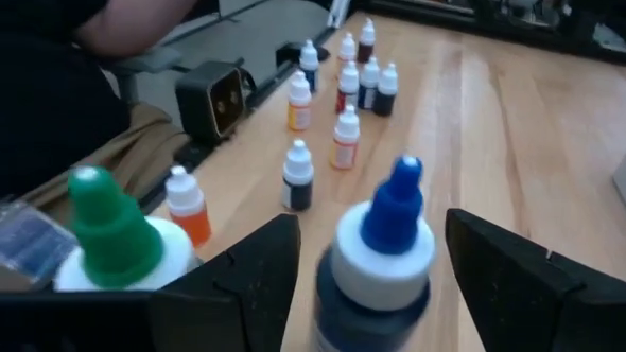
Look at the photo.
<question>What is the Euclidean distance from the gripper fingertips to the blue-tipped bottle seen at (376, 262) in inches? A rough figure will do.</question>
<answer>It's 1 inch.</answer>
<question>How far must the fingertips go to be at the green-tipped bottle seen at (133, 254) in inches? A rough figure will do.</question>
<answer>Something like 3 inches.</answer>
